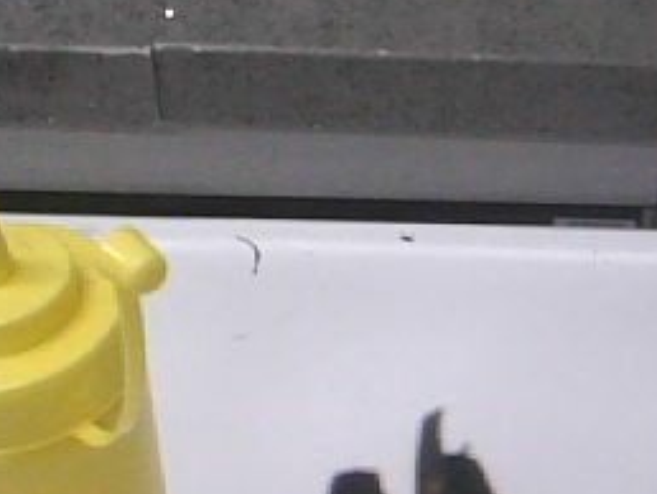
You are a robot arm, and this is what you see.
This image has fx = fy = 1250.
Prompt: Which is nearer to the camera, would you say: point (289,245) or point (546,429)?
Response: point (546,429)

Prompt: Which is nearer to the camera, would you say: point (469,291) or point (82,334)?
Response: point (82,334)

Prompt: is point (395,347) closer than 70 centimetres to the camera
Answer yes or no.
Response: yes

